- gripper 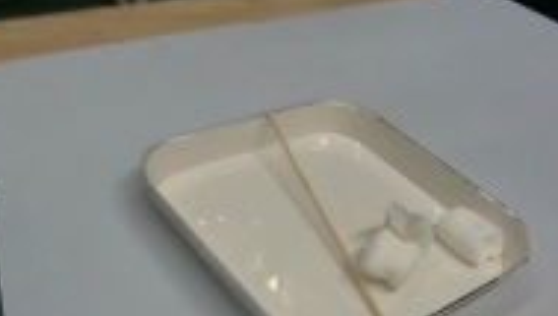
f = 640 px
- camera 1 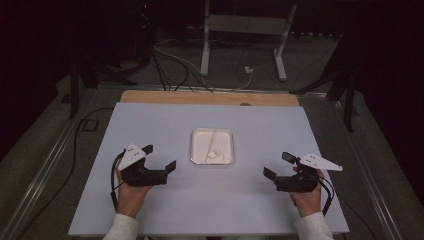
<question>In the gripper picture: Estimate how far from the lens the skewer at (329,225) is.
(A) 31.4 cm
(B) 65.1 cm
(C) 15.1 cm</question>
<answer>A</answer>
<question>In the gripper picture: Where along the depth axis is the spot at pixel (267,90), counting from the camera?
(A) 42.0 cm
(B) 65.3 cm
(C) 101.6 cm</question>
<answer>A</answer>
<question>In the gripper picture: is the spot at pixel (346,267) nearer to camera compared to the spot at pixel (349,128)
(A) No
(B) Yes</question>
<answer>B</answer>
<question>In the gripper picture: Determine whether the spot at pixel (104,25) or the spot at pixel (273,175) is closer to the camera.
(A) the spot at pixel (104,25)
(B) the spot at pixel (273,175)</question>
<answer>B</answer>
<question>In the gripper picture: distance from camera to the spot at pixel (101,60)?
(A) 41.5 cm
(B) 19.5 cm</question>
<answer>A</answer>
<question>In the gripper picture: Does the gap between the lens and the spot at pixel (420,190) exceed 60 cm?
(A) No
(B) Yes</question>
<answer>A</answer>
